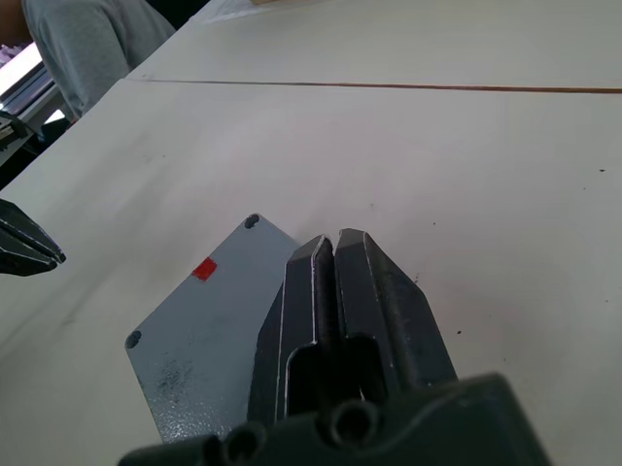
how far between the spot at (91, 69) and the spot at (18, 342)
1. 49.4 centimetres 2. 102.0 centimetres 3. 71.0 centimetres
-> 3.
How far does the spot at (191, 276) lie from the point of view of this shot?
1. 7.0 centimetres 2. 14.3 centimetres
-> 2.
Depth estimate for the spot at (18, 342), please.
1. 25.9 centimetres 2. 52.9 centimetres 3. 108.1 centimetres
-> 1.
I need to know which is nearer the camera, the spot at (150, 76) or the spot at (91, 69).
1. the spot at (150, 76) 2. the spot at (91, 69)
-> 1.
